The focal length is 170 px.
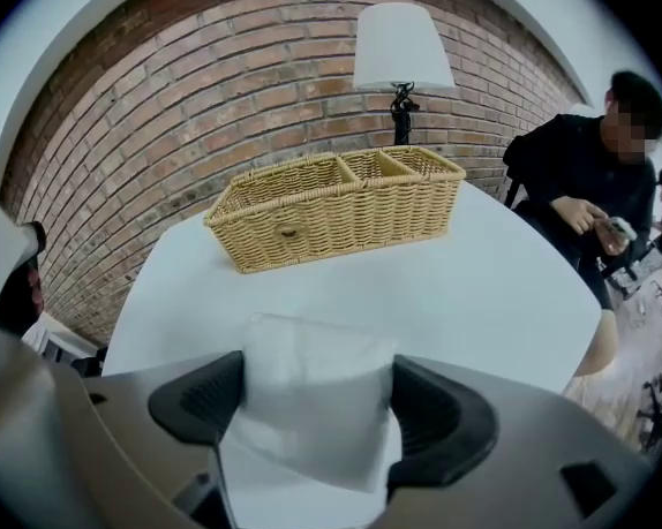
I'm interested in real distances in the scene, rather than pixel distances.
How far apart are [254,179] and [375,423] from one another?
31.3 centimetres

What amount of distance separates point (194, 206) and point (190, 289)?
41.7cm

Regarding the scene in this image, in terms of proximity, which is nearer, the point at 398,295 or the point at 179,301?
the point at 398,295

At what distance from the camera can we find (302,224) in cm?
18.1

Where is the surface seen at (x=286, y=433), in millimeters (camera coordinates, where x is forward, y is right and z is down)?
(63, -20, 84)

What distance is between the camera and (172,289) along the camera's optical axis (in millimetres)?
224

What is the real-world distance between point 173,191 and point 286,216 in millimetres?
544

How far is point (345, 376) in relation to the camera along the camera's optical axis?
0.07 m

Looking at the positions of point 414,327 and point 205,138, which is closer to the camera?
point 414,327

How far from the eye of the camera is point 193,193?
44.0 centimetres

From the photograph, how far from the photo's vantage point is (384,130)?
489 millimetres

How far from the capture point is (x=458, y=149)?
0.59 m

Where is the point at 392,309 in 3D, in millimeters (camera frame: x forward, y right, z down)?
(163, 61, 43)

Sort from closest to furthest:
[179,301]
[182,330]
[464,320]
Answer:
[464,320], [182,330], [179,301]

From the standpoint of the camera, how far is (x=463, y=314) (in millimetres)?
148

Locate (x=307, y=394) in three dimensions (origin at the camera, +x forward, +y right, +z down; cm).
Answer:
(7.1, -1.0, 6.3)

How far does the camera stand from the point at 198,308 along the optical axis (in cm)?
19.3

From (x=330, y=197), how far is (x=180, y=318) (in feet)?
0.82

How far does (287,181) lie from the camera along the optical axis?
0.26 m

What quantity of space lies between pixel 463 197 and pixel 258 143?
522 millimetres

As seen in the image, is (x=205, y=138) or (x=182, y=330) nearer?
(x=182, y=330)

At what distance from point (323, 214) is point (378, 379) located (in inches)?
5.94

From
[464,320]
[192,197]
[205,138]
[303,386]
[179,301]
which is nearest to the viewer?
[303,386]
